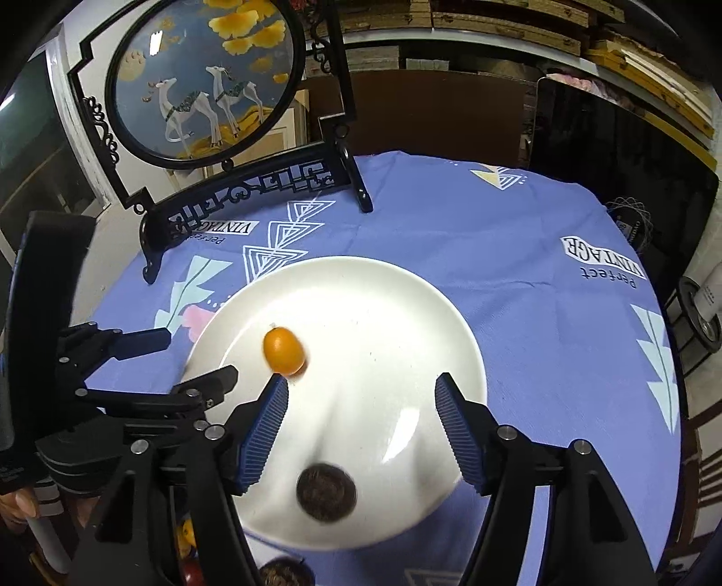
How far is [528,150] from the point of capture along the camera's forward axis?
767 millimetres

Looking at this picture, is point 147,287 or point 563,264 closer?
point 563,264

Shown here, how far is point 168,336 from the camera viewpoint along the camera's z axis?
18.0 centimetres

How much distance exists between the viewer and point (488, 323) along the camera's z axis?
0.24 meters

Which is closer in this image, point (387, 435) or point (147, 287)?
point (387, 435)

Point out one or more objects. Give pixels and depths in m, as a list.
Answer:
- white plate [406, 307]: 0.250 m

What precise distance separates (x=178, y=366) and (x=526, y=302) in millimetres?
381

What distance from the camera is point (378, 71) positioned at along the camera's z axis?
2.396 feet

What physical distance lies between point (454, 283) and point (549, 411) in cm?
16.0

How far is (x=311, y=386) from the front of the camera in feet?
0.74

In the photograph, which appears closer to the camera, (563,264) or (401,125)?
(563,264)

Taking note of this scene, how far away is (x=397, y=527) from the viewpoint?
0.427ft

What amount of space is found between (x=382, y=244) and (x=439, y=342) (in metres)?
0.15

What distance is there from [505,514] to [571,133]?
106.7cm

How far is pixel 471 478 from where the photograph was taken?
0.226ft

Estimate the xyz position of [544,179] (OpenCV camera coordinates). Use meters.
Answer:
(0.345, -0.243, 0.404)

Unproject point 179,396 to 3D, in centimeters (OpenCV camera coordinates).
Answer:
(-8.5, 4.2, 10.4)

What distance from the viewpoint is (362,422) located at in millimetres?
203
